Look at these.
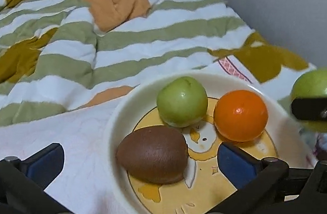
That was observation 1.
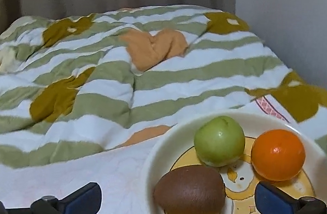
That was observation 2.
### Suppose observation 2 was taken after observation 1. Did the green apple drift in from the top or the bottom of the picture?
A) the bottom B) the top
B)

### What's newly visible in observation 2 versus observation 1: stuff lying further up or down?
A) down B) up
B)

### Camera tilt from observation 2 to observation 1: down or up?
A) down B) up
A)

